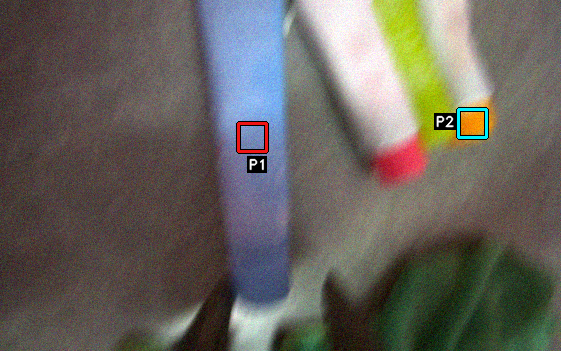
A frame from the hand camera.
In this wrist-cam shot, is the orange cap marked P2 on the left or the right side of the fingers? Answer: right
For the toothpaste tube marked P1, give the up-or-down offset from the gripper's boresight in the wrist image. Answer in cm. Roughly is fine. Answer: up 6 cm
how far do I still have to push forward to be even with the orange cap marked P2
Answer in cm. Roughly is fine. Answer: approx. 7 cm
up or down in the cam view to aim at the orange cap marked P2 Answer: up
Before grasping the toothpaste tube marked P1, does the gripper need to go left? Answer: yes
